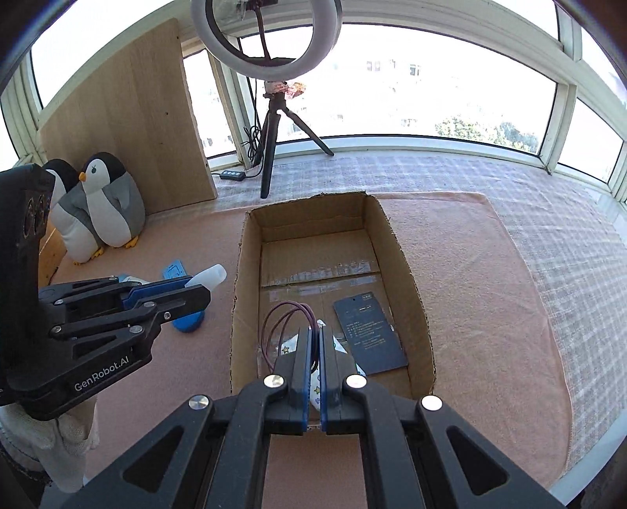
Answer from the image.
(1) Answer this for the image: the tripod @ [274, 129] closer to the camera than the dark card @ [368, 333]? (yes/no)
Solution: no
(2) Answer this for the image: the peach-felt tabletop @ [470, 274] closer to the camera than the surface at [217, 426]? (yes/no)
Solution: no
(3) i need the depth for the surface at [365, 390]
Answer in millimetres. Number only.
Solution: 74
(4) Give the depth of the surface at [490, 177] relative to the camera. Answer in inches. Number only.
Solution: 16.4
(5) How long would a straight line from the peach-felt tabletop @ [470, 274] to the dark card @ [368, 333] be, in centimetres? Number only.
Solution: 17.0
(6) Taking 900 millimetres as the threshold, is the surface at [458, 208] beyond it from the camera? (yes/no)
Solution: no
